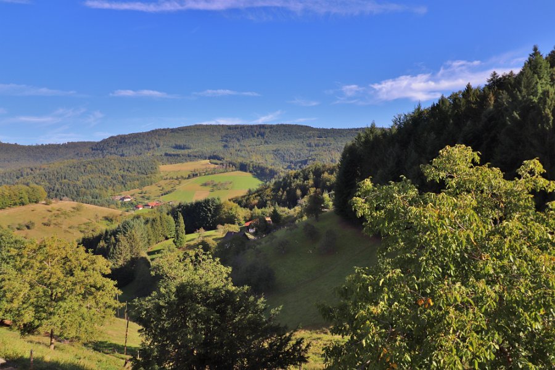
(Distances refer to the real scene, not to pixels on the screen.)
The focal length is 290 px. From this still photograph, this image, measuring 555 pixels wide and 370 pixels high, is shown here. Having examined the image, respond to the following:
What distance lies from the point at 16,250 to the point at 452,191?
3153 centimetres

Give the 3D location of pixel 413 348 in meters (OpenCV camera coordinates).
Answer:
(2.98, 3.59, 6.33)

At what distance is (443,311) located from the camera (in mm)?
5695

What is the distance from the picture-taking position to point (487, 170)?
870cm

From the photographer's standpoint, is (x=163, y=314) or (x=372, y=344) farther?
(x=163, y=314)

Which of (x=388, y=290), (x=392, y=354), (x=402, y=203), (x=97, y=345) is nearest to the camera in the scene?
(x=392, y=354)

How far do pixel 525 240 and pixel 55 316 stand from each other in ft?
88.0

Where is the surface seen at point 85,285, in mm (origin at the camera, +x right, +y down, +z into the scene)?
(-15575, 8175, 23391)

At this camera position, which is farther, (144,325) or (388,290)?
(144,325)

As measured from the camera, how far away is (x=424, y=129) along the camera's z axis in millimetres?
43125

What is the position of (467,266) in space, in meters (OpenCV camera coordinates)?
(4.60, 1.97, 6.99)

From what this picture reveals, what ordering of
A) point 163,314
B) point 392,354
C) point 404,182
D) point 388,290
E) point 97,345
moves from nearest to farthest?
point 392,354
point 388,290
point 404,182
point 163,314
point 97,345

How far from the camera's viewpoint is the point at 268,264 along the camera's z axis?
164 ft

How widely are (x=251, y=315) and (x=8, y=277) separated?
20346mm

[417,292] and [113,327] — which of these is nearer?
[417,292]

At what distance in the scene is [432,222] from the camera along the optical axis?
6555 millimetres

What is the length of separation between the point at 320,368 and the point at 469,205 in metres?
16.2

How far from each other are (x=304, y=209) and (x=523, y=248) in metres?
56.1

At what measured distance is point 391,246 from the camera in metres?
8.98

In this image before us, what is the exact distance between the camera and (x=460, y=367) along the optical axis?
4.86 m

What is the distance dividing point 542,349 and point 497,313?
0.88 metres

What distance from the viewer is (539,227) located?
7.31m

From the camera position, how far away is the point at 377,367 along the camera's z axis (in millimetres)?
5824
